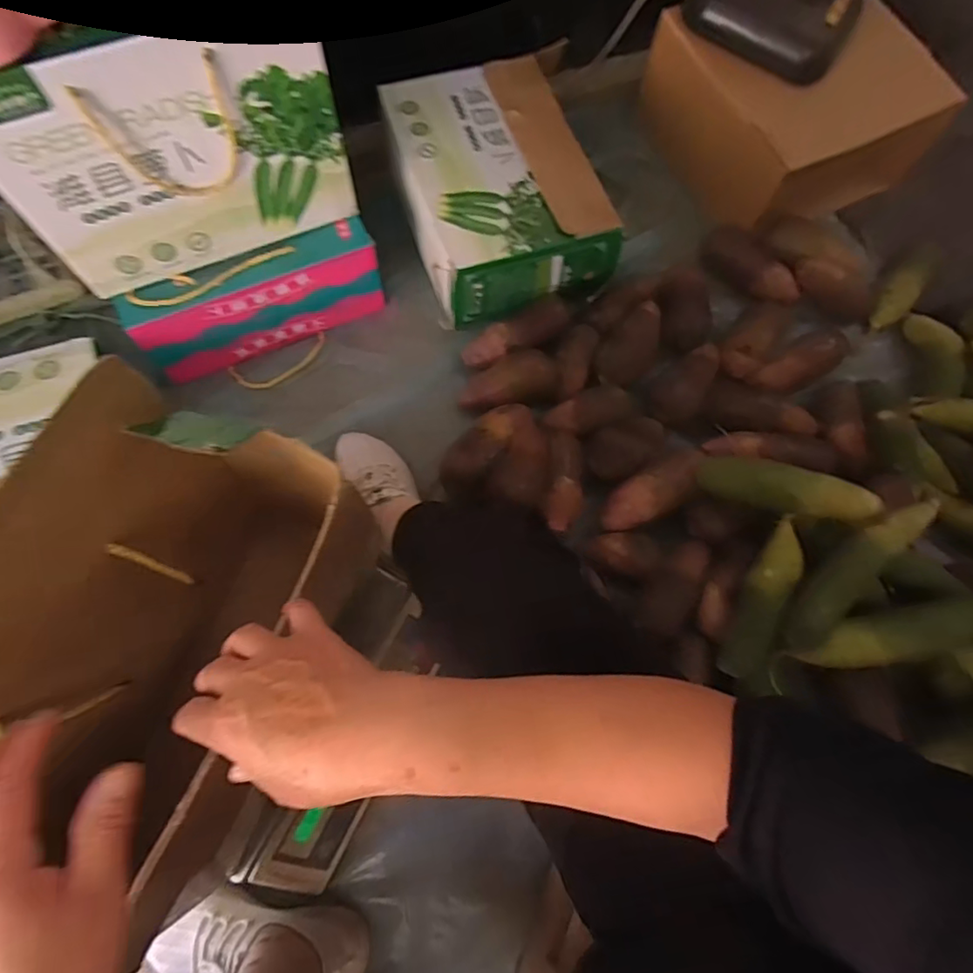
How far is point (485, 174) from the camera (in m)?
0.812
